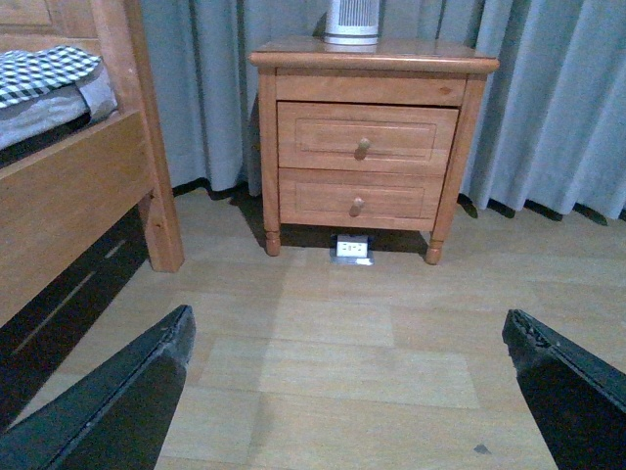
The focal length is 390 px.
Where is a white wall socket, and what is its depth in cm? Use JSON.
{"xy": [350, 245], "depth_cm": 102.4}
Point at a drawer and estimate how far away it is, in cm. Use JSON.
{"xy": [350, 137], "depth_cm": 84.9}
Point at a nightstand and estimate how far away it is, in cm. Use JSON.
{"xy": [368, 124], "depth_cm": 83.3}
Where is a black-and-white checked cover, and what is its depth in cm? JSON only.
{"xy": [29, 73], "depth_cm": 56.7}
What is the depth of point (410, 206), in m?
0.920
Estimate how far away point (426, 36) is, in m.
0.983
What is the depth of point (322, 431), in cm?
61.2
